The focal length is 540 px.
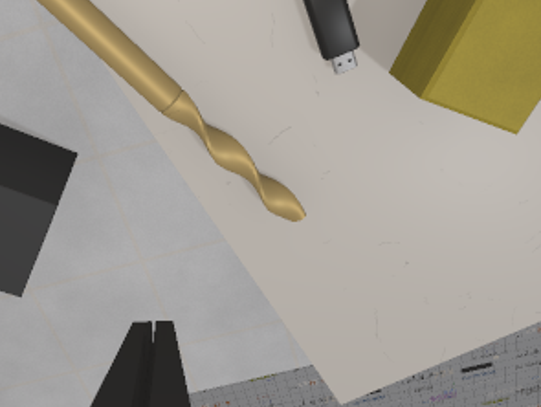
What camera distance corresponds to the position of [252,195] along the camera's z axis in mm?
217

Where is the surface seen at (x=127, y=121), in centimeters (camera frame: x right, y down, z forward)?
(-5.4, -3.1, 19.4)

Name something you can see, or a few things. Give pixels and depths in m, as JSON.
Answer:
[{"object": "plug", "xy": [329, 10], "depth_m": 0.177}, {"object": "block", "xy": [494, 37], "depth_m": 0.165}]

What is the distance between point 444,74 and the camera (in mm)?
169

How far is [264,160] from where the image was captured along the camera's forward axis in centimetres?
21.0

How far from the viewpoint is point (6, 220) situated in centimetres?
16.3

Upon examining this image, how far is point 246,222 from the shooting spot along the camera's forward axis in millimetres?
223

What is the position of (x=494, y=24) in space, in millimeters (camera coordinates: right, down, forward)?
(65, -53, 163)

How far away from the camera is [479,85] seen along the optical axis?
0.566 ft

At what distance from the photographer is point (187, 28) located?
0.180 meters

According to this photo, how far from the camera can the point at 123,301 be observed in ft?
0.772
